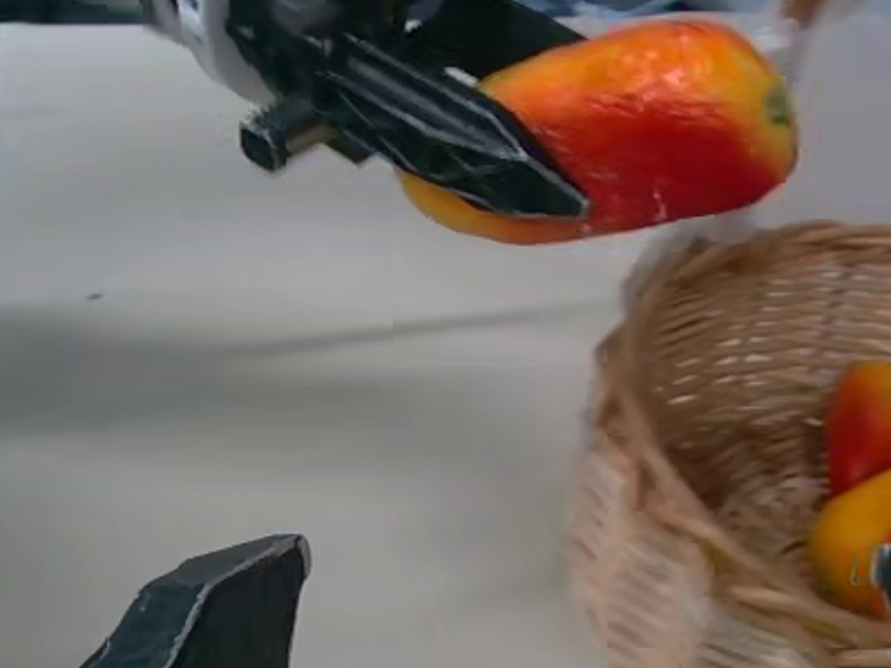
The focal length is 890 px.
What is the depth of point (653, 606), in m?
0.266
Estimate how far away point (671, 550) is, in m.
0.241
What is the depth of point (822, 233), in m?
0.334
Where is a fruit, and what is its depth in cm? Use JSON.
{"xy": [666, 117], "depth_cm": 21.0}
